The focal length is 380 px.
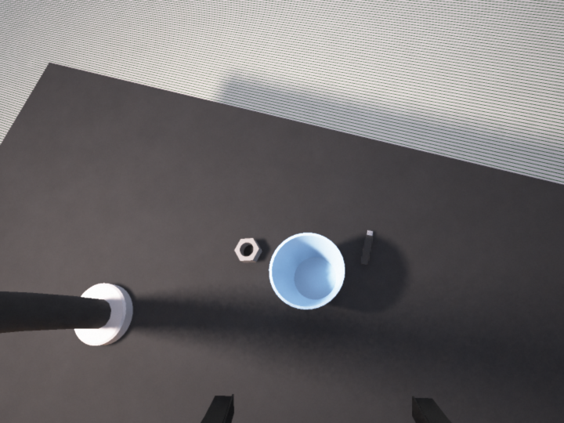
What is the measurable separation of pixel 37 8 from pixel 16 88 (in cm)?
50.3

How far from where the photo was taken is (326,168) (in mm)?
569

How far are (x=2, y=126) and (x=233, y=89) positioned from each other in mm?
1155

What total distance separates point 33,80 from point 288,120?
179.8cm

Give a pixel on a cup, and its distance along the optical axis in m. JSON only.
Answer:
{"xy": [306, 271], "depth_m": 0.524}

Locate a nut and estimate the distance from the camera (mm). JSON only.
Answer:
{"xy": [244, 245], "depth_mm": 552}

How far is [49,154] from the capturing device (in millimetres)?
707

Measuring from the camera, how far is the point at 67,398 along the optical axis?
0.553 meters

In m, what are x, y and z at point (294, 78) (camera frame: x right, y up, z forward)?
(0.051, 0.523, 1.483)

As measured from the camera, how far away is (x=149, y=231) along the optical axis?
0.607 metres

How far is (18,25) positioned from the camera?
1.990 metres

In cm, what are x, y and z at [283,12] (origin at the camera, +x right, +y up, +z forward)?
(0.8, 84.6, 159.8)

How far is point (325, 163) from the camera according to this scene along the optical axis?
22.49 inches

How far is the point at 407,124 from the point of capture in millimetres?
1316

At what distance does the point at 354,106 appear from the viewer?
1386 mm

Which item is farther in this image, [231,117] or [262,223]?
[231,117]

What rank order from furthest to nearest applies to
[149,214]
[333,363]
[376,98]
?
[376,98]
[149,214]
[333,363]

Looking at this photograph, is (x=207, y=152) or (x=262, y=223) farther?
(x=207, y=152)

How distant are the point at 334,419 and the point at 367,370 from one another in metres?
0.072
